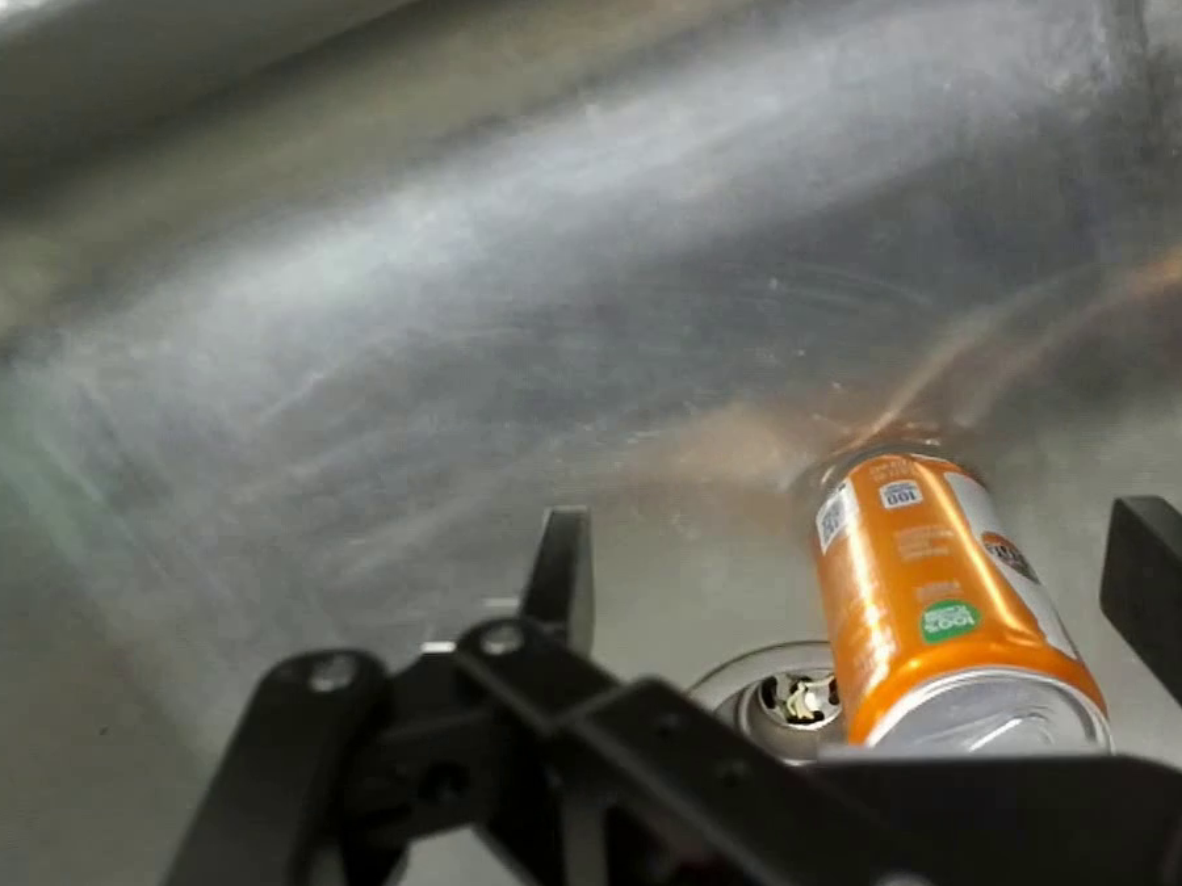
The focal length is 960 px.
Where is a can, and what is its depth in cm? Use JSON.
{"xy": [959, 668], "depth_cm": 20.4}
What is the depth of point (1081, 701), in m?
0.200
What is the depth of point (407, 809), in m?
0.106
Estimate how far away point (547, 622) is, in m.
0.123
